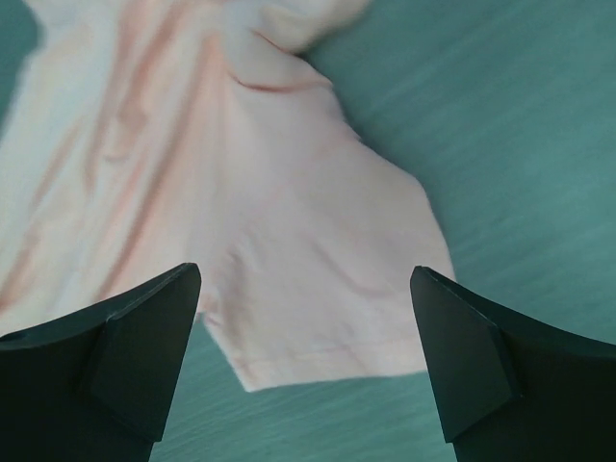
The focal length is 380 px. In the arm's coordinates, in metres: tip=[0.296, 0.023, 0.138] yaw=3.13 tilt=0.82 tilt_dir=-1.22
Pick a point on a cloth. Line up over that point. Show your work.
Cloth: at (171, 139)
Going straight down, the gripper lands at: (365, 237)
Gap right in the picture ≈ -0.153 m
Gap up in the picture ≈ 0.070 m
Picture right, in the arm's axes = (cos(yaw), sin(yaw)) = (cos(3.13), sin(3.13)) = (-1.000, 0.012)
Picture up, in the arm's axes = (-sin(yaw), cos(yaw)) = (-0.012, -1.000)
Move = gap right · picture right + gap up · picture up = -0.153 · (-1.000, 0.012) + 0.070 · (-0.012, -1.000) = (0.152, -0.072) m
Goal = tip + move = (0.296, 0.023) + (0.152, -0.072) = (0.448, -0.049) m
Length of the move = √(0.152² + (-0.072)²) = 0.168 m
Lined up to begin with (within 0.02 m)? 0.168 ≥ 0.02, so no
